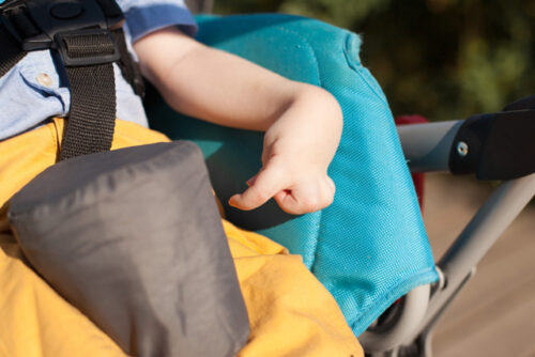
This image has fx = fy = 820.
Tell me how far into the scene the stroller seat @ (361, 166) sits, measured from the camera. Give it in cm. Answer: 50.3 cm
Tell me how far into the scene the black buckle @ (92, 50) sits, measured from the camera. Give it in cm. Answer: 49.7 cm
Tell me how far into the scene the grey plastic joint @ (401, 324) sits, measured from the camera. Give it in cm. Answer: 49.7 cm
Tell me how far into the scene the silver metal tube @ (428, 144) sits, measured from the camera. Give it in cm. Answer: 52.6 cm
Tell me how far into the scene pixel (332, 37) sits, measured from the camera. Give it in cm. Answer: 56.5 cm
